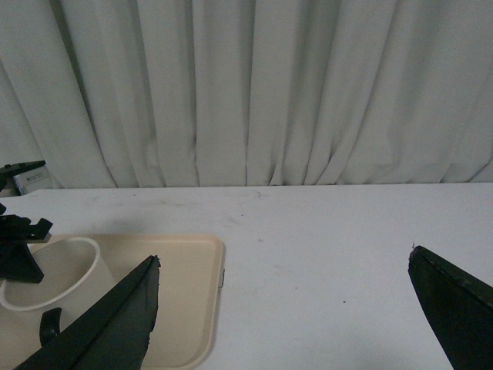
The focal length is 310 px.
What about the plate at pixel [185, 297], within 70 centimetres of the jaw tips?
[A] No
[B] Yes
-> B
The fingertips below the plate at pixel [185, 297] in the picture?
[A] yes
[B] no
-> B
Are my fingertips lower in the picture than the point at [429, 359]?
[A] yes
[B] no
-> B
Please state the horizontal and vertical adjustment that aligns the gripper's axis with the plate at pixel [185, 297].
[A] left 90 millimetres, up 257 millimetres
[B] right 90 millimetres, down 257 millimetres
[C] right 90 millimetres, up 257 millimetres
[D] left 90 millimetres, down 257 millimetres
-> D
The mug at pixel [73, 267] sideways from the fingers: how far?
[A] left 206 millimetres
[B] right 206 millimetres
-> A
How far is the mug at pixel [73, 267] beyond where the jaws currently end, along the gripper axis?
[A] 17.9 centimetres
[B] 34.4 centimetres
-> A
